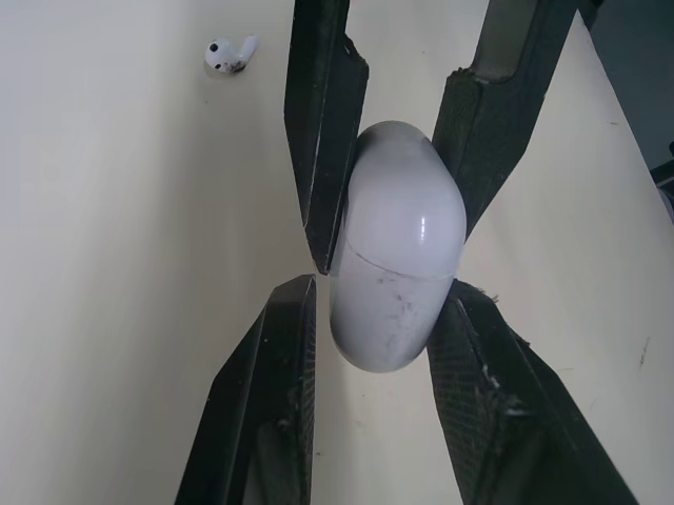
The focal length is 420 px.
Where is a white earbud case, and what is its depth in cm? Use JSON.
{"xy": [398, 242], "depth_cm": 6.5}
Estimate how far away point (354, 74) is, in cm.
7.2
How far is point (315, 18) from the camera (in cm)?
7.0
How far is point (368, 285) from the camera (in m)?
0.068
